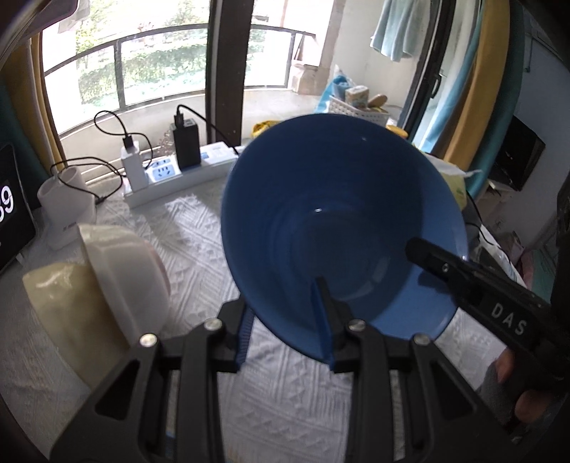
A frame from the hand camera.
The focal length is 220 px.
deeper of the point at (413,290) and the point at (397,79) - The point at (397,79).
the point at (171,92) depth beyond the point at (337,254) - 19.8 cm.
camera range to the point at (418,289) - 13.6 cm.
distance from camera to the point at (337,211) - 19.2 cm.
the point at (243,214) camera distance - 12.2 cm.
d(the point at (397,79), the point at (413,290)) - 112.4 cm.
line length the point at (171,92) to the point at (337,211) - 46.4 cm.
